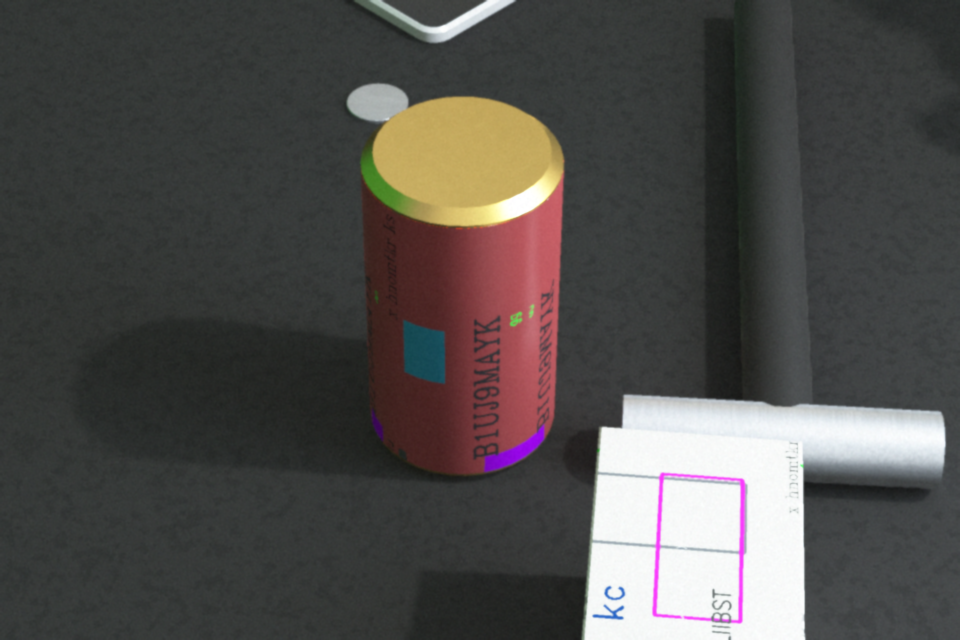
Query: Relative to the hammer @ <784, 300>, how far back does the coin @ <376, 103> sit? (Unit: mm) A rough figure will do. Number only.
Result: 125
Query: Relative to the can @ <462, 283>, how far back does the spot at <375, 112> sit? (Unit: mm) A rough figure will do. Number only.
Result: 217
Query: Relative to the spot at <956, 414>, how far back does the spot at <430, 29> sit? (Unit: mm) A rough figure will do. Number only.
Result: 162
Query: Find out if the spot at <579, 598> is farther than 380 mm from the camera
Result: Yes
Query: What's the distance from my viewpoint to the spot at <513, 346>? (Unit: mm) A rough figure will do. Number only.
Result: 734
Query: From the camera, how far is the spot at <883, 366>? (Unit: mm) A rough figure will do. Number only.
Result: 817
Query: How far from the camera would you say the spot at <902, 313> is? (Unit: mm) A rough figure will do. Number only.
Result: 838
